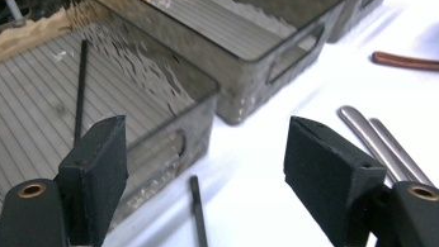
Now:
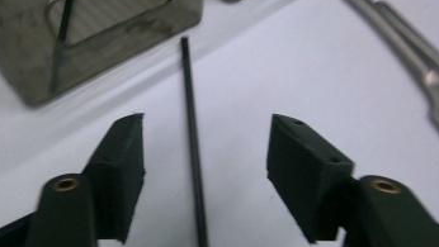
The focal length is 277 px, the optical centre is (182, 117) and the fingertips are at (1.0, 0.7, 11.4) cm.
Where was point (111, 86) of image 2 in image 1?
[125, 242]
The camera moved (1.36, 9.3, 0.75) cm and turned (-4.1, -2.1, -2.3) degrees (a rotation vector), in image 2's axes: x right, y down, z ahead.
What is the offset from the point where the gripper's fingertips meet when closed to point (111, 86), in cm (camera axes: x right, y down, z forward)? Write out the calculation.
In image 1: (125, 242)
Lens distortion: small
Without the rotation = (125, 242) rotated by (4.1, 2.1, 2.3) degrees = (133, 216)
Parallax in y = 216 - 86 = 130 px
Pixels from centre = 216 - 117 = 99 px
Depth = (focal length * move down - pixels from centre * move ahead) / parallax = (277 * 9.3 - 99 * 0.75) / 130 = (2576.1 - 74.25) / 130 = 2501.85 / 130 = 19.2 cm
Right of the camera = (x - centre x) * depth / focal length = (111 - 182) * 19.2 / 277 = -4.9 cm
Down from the camera = (y - centre y) * depth / focal length = (86 - 117) * 19.2 / 277 = -2.1 cm
Offset = (right, down, depth) - fingertips = (-4.9, -2.1, 19.2) - (1.0, 0.7, 11.4) = (-5.9, -2.8, 7.8) cm
Between the fingers? no
